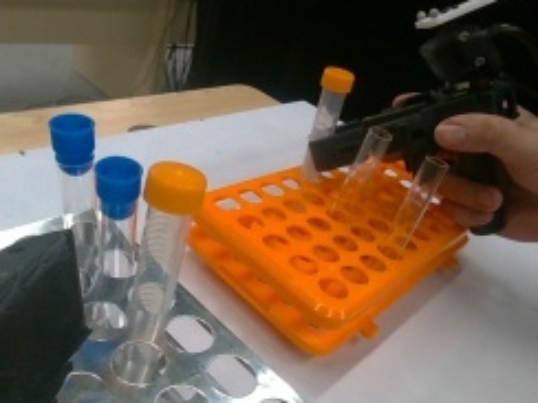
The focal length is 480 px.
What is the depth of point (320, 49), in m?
1.338
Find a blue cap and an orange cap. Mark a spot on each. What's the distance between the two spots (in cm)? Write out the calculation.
Blue cap: at (120, 170), depth ~ 16.8 cm
Orange cap: at (175, 192), depth ~ 16.0 cm
Offset across the image ~ 2.3 cm
Depth offset = 16.8 - 16.0 = 0.8 cm
Distance = sqrt(offset across the image**2 + depth offset**2) = sqrt(2.3**2 + 0.8**2) = 2.4 cm
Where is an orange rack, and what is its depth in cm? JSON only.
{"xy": [314, 265], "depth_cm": 28.5}
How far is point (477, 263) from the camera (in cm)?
43.9
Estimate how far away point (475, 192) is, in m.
0.337
